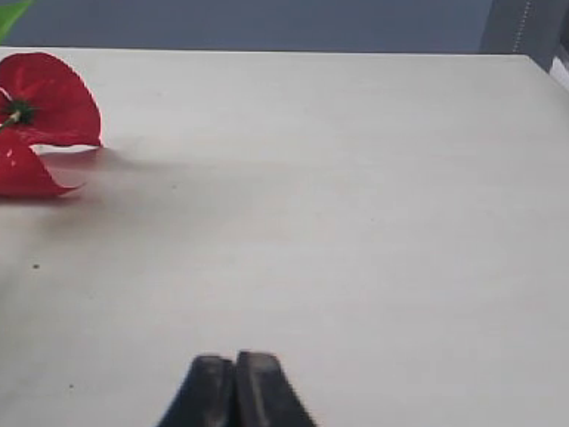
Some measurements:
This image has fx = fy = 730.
range to the point at (447,291) = 0.42 m.
range to the point at (538,358) = 0.39 m.
range to the point at (507,376) = 0.37 m.
range to the point at (407,374) = 0.37 m.
range to the point at (410,368) = 0.37 m.
range to the point at (118,0) = 0.96 m.
depth reading for the point at (194,206) = 0.47 m.
the point at (410,368) / the point at (118,0) distance = 0.74 m.
